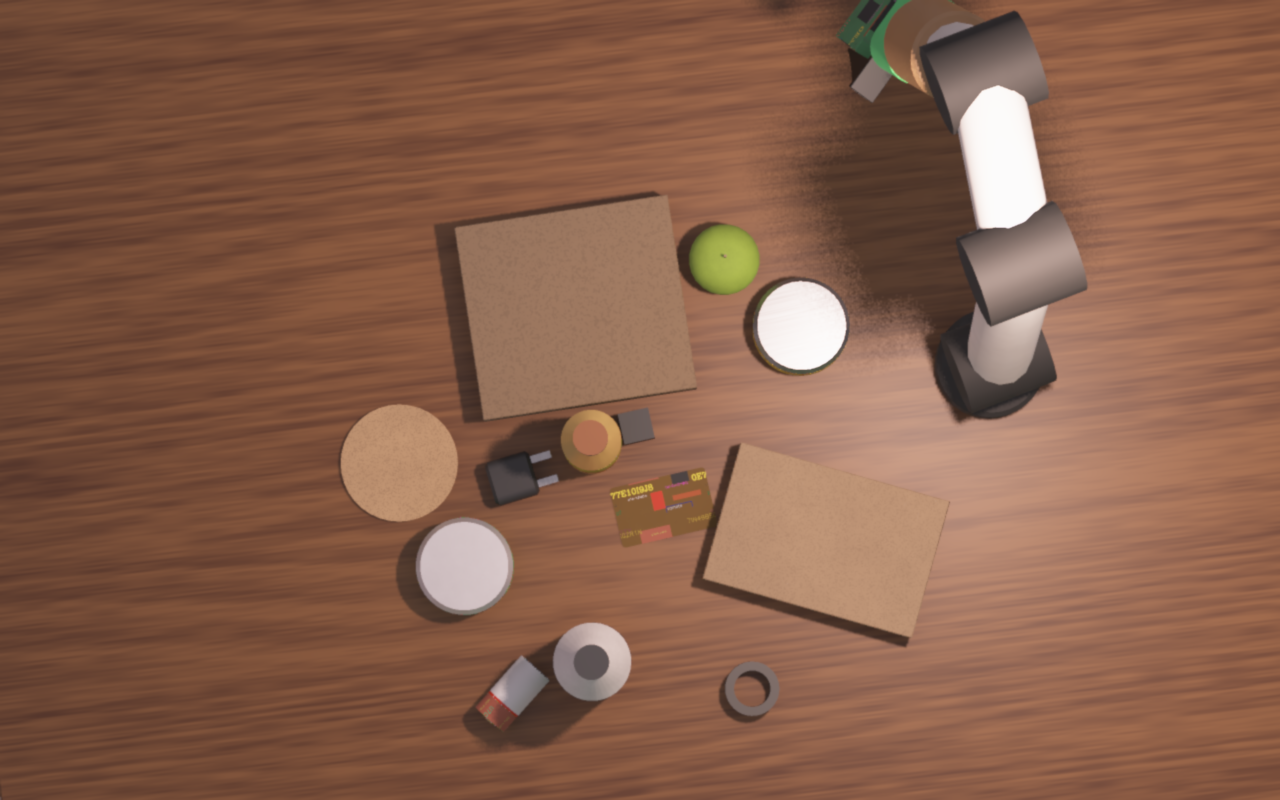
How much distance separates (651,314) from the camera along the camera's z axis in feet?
11.971

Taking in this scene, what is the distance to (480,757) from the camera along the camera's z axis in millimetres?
3663

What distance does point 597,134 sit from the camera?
3692mm

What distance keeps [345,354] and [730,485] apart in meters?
0.361

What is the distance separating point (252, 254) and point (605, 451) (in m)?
0.382

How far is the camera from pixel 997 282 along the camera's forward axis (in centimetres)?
313.3

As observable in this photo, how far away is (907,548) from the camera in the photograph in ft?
11.941

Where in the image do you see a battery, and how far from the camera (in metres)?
(512, 693), 3.633 metres

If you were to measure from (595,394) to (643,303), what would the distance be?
90 millimetres

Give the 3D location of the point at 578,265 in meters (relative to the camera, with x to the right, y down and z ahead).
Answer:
(-0.054, -0.118, 3.651)

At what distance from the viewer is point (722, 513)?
11.947 ft

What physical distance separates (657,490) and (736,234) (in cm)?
23.8

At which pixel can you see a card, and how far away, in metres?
(663,507), 3.674 metres

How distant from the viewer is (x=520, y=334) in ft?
11.968

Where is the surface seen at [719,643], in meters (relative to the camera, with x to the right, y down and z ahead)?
(0.070, 0.215, 3.668)

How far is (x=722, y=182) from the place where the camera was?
3690 mm
